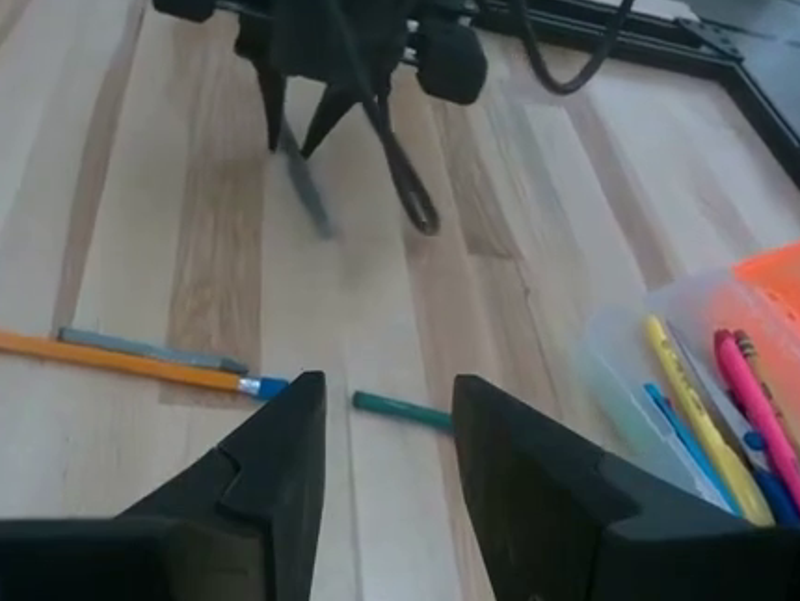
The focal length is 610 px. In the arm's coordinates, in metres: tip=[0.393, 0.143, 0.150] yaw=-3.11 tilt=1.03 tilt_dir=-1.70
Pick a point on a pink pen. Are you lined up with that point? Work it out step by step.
Pink pen: at (732, 363)
Where the gripper would land if lowered vertically: (251, 585)
Error right in the image ≈ 0.271 m
Error up in the image ≈ 0.131 m
Image right, in the arm's axes = (cos(yaw), sin(yaw)) = (cos(-3.11), sin(-3.11)) = (-1.000, -0.032)
Image up, in the arm's axes = (-sin(yaw), cos(yaw)) = (0.032, -1.000)
Move = error right × image right + error up × image up = 0.271 × (-1.000, -0.032) + 0.131 × (0.032, -1.000) = (-0.267, -0.140) m
Goal = tip + move = (0.393, 0.143) + (-0.267, -0.140) = (0.126, 0.003) m
Length of the move = √((-0.267)² + (-0.140)²) = 0.301 m
Lined up (within 0.02 m)? 0.301 ≥ 0.02, so no
